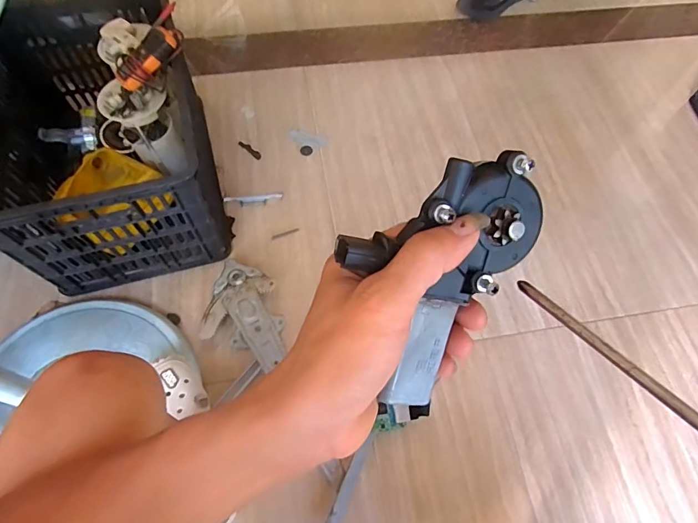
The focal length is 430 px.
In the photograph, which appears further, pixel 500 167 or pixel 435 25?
pixel 435 25

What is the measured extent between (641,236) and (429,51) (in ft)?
2.213

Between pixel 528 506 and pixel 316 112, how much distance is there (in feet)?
2.904

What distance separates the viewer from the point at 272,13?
117.7 cm

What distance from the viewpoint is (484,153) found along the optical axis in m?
0.971

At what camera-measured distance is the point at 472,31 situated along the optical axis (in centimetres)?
115.2

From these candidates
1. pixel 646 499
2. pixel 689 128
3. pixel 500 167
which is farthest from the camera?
pixel 689 128

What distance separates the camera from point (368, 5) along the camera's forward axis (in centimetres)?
120.3

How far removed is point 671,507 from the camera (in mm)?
670

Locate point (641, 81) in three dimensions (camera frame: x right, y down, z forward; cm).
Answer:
(73.5, -45.3, 108.6)

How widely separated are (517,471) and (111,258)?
765 millimetres

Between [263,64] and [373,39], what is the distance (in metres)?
0.300

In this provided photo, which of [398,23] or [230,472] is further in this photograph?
[398,23]

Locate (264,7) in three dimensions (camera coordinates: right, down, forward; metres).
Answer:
(-0.232, -0.697, 1.185)

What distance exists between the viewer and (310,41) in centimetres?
113.4

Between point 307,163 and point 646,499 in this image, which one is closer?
point 646,499

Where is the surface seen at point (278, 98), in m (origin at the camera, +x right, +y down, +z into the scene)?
(-0.170, -0.391, 1.035)

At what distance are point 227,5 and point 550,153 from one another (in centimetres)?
92.1

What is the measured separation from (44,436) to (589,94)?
3.978ft

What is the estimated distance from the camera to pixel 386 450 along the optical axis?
0.694 metres

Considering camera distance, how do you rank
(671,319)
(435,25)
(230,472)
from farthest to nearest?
(435,25) → (671,319) → (230,472)

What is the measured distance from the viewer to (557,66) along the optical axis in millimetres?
1083

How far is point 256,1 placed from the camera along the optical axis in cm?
119.6
